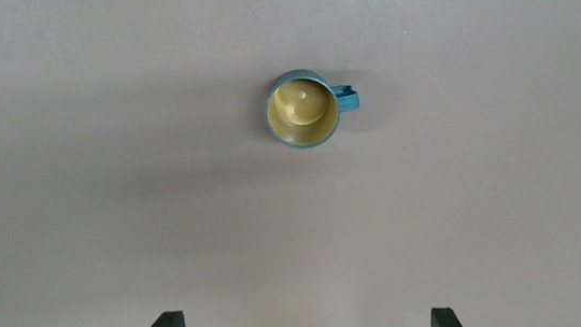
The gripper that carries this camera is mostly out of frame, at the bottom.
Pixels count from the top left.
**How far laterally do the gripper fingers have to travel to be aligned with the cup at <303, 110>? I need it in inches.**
The lateral move that lines the hand up with the cup at <303, 110> is 1.1 in left.

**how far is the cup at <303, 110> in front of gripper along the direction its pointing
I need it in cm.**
The remaining forward travel before the fingers are even with the cup at <303, 110> is 38.1 cm.

